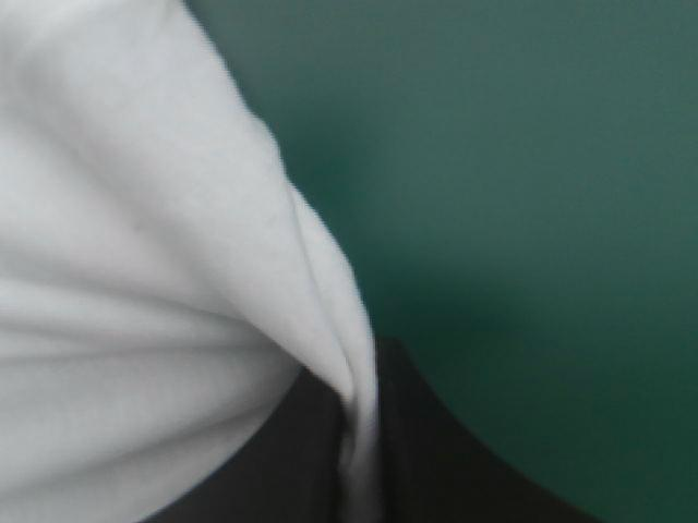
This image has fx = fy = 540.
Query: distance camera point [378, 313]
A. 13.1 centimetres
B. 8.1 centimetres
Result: A
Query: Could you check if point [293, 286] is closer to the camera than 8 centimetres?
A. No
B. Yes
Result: A
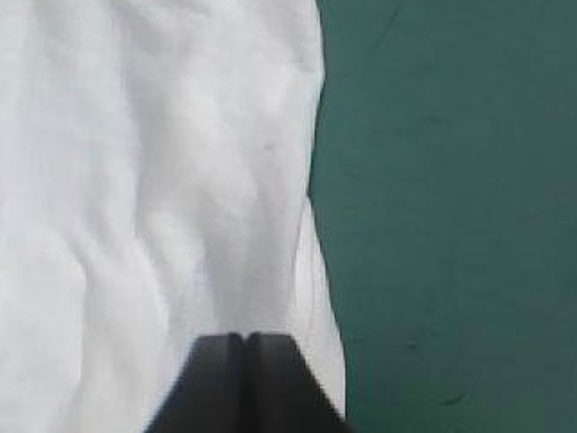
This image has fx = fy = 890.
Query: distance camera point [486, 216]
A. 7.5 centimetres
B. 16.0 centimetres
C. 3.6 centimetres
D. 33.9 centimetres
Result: D
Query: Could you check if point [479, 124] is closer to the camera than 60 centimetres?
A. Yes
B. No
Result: A
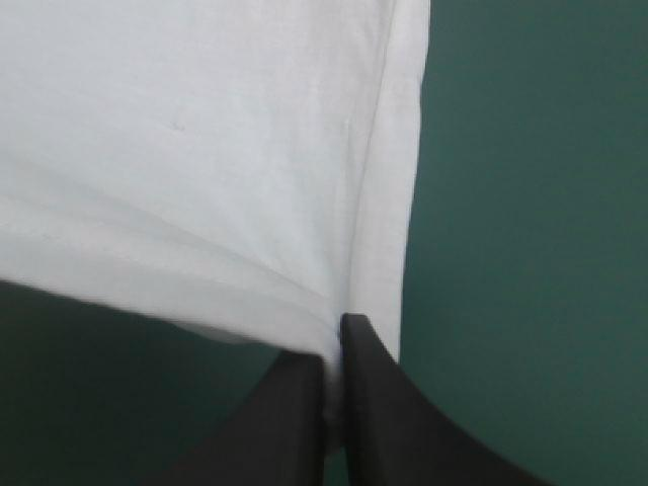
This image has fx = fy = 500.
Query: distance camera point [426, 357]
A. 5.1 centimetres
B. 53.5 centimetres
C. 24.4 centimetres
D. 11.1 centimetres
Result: C
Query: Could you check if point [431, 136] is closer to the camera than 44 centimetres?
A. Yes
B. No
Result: A
